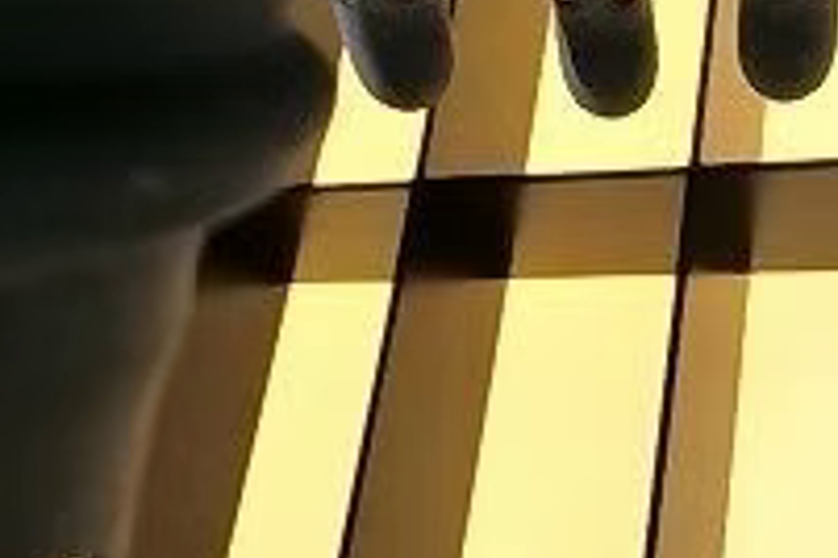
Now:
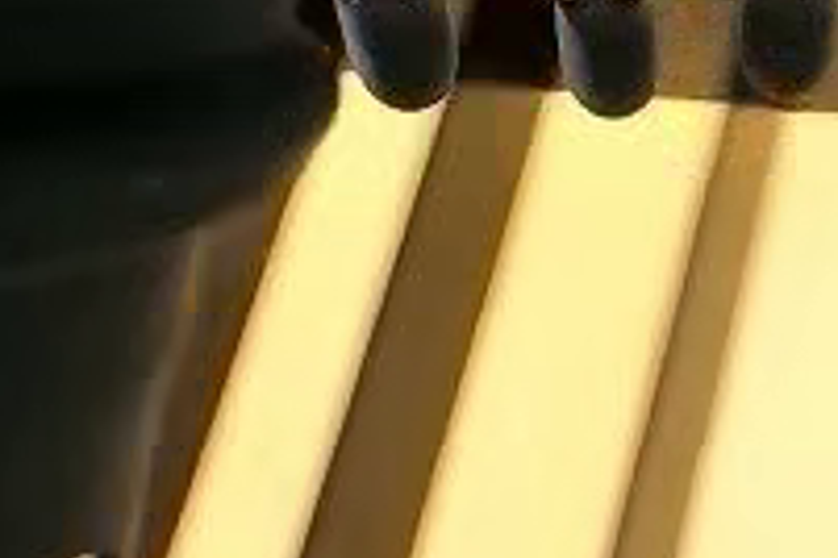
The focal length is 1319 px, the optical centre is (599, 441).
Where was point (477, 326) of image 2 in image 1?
[462, 516]
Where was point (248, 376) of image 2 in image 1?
out of view
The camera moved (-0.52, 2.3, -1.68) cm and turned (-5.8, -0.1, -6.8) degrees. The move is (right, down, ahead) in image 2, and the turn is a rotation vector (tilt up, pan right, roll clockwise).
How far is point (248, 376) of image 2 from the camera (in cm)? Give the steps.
Same point in image 1: out of view, so can't triangulate
Estimated depth: about 78.6 cm
